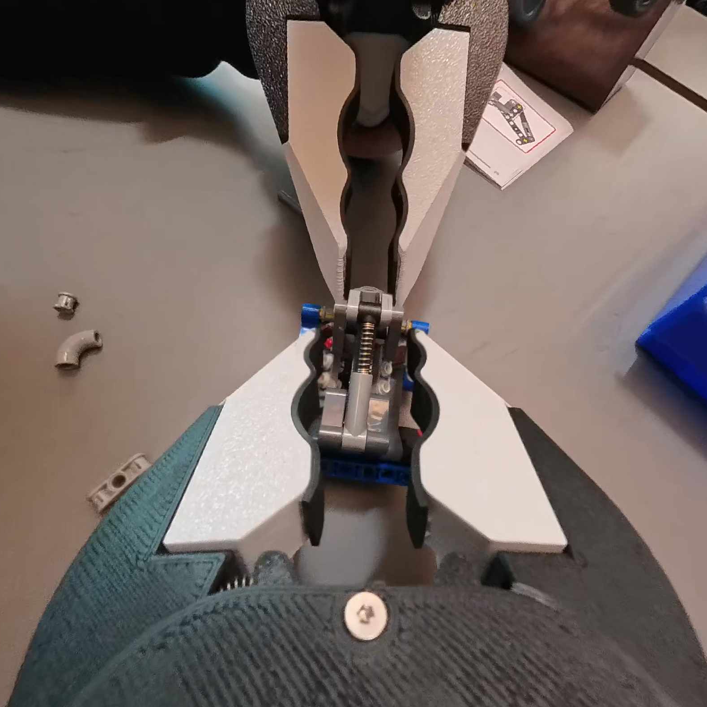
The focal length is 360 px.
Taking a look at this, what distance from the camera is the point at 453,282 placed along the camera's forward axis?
0.206 m

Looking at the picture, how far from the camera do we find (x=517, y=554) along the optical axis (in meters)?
0.059

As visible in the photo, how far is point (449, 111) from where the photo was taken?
13.6 cm

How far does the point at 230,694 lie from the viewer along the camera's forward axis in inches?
1.65

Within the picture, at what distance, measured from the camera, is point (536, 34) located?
28.3 centimetres

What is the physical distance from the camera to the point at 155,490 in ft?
0.234

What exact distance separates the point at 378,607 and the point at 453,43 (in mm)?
175

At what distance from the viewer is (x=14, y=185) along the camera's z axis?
206 millimetres

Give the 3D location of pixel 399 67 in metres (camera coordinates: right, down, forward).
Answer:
(0.017, -0.104, 0.135)

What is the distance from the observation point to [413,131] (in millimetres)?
136

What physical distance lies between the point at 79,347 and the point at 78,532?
0.250 ft

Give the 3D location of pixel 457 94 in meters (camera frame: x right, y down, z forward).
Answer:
(0.039, -0.096, 0.135)

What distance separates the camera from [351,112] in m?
0.142

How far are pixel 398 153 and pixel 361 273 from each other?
105 millimetres

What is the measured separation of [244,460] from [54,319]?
0.156m

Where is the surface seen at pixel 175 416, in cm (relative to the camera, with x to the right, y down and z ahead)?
(-7.7, 2.8, 15.9)

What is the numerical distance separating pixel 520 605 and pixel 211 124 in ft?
0.953

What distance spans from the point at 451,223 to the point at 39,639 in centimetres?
23.7
